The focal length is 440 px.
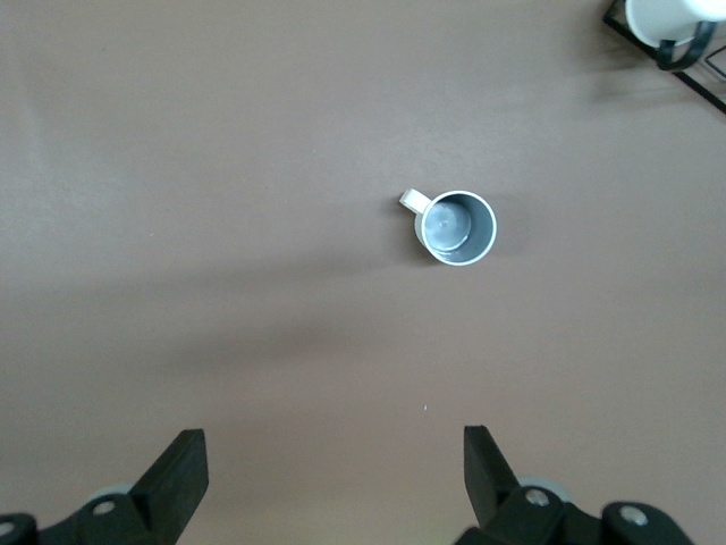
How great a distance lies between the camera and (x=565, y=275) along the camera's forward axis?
1.917ft

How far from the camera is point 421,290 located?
58.8 cm

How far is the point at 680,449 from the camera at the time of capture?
629mm

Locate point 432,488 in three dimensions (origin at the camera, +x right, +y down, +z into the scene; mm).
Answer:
(98, 314, 640)

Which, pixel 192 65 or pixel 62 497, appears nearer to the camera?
pixel 192 65

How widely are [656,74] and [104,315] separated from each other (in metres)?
0.779

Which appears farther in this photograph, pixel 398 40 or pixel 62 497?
pixel 62 497

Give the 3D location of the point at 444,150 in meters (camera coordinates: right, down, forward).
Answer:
(0.099, -0.157, 0.556)

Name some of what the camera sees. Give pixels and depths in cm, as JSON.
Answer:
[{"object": "round beige cup", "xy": [457, 225], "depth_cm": 56.8}]

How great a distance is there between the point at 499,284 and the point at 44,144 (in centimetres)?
61.5

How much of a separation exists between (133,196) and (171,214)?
5.4 centimetres

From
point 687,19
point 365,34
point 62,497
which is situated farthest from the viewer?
point 62,497

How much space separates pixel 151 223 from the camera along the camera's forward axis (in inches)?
22.51

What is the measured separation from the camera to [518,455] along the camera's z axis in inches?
24.83

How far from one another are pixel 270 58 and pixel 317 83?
0.209 feet

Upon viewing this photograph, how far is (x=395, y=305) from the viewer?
592mm

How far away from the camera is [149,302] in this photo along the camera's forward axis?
590 mm

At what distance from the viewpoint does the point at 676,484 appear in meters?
0.639
